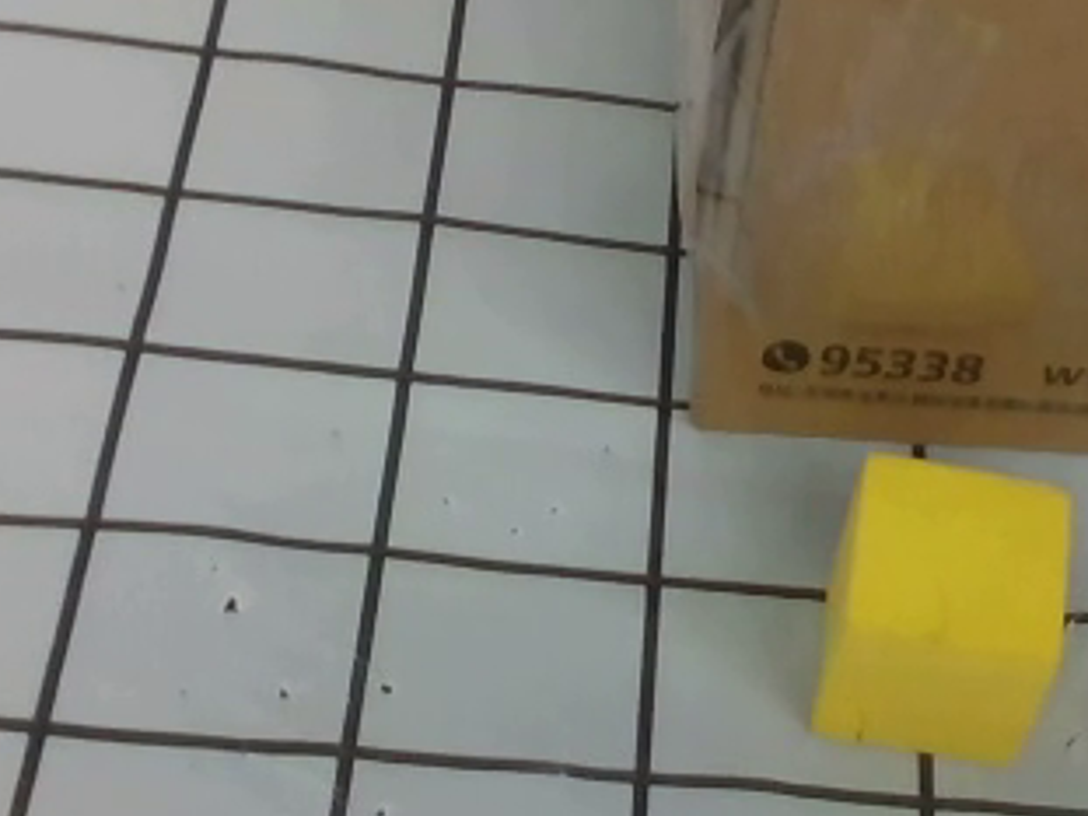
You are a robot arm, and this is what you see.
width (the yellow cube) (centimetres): 3.9
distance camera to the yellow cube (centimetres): 34.1
